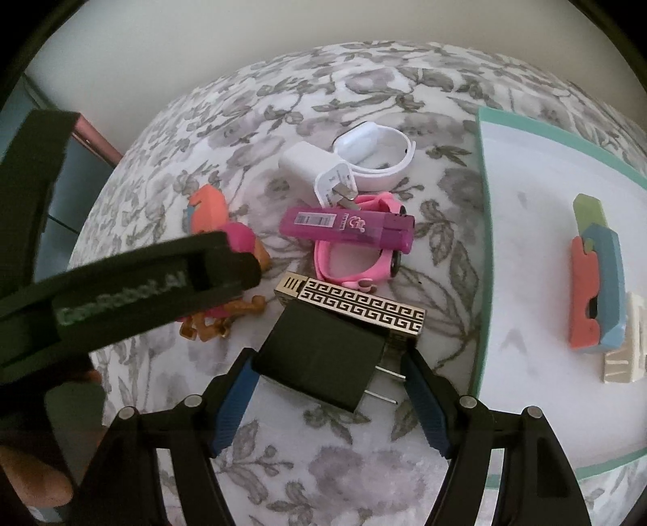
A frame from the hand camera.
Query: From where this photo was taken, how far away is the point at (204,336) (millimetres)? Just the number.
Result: 138
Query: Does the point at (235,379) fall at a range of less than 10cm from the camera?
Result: yes
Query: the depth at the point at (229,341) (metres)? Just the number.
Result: 0.158
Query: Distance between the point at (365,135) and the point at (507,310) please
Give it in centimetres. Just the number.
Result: 14.3
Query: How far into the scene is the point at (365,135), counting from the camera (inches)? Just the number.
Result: 5.8
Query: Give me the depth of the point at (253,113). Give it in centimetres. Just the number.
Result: 23.3
